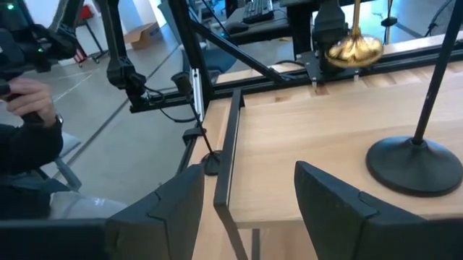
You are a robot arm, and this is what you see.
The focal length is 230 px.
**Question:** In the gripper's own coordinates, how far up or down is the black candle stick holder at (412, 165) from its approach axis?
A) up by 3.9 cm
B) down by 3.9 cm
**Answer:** B)

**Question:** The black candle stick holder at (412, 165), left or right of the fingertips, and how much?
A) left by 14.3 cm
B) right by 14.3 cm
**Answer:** B)

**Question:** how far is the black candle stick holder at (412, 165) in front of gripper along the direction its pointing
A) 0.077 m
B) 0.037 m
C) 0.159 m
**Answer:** A)

